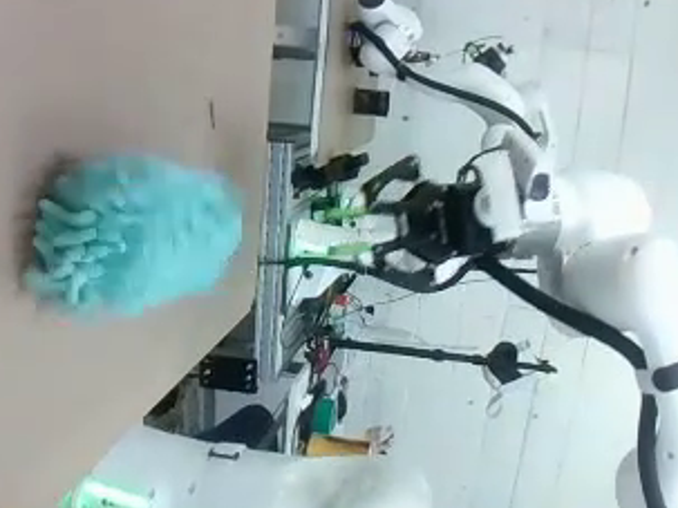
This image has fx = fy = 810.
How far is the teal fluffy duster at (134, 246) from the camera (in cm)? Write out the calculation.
Real size ≈ 10.0 cm
Edges: (134, 157), (134, 314)
Size in pixels = 314 − 157 = 157 px
Depth = focal length × real size ÷ size in pixels = 810 × 10.0 ÷ 157 = 51.6 cm
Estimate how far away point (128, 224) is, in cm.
47.3
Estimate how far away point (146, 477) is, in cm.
87.6
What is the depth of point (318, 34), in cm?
165.9
